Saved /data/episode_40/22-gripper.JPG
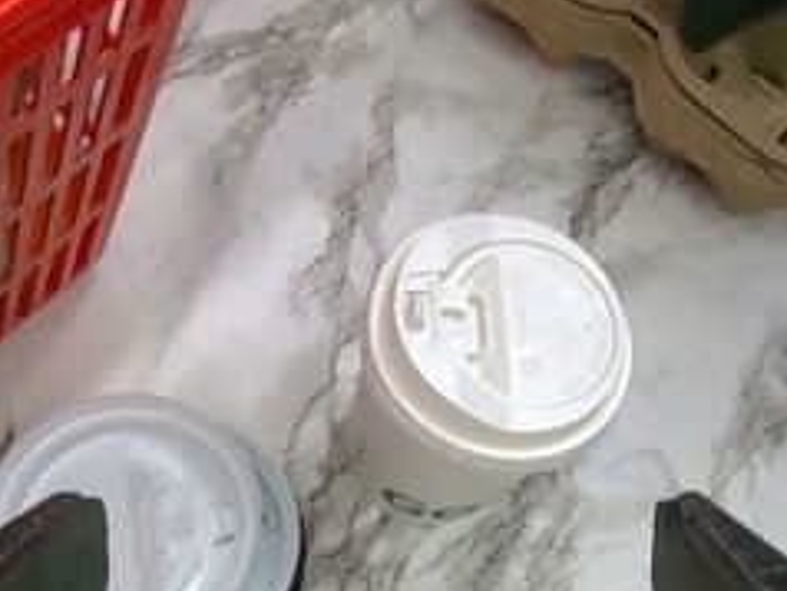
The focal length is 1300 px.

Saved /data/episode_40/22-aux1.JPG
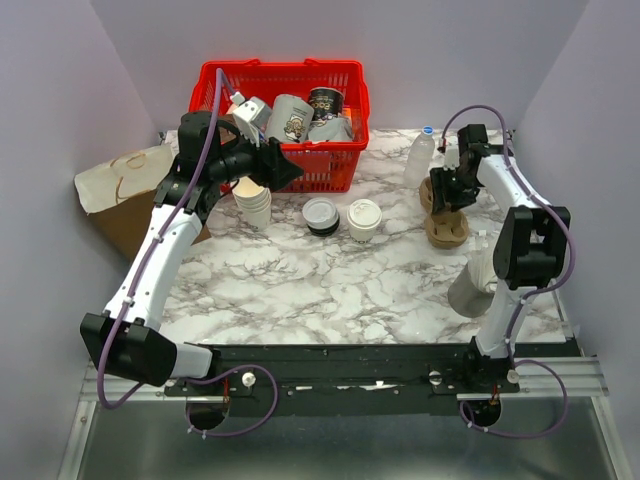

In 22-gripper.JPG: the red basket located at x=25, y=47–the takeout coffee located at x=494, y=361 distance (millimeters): 176
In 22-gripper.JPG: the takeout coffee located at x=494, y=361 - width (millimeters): 84
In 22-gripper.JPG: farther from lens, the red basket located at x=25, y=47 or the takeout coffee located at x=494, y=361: takeout coffee
